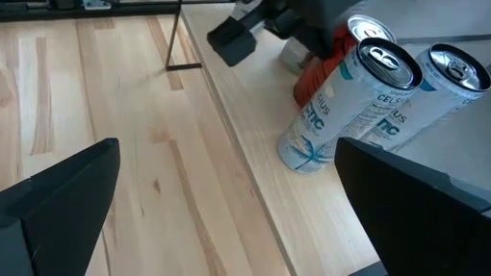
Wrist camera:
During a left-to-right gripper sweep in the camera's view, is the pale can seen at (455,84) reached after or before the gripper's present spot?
after
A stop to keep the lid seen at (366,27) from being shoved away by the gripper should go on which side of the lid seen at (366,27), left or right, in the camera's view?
right
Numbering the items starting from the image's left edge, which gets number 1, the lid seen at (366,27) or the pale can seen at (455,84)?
the lid
